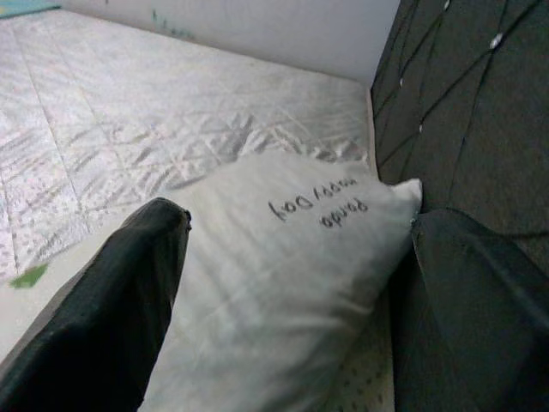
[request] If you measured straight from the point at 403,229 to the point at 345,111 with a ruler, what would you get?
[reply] 630 millimetres
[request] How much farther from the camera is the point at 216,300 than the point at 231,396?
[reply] 50 millimetres
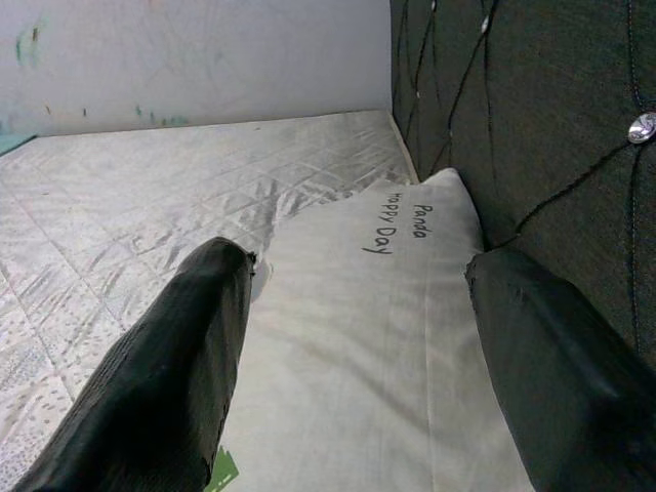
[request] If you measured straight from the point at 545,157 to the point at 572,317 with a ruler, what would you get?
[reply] 330 millimetres
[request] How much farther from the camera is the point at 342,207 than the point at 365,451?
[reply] 285 millimetres
